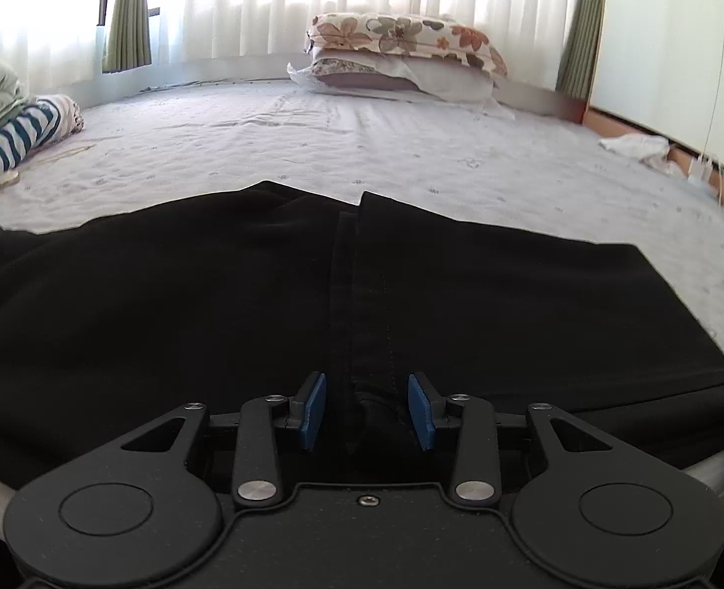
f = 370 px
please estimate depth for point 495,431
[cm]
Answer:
Approximately 8.1 cm
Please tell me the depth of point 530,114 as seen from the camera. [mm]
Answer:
Approximately 1402 mm
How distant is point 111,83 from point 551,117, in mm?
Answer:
Approximately 2165 mm
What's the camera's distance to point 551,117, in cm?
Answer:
Approximately 152.3 cm
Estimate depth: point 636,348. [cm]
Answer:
Approximately 19.6 cm
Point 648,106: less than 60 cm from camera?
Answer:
No
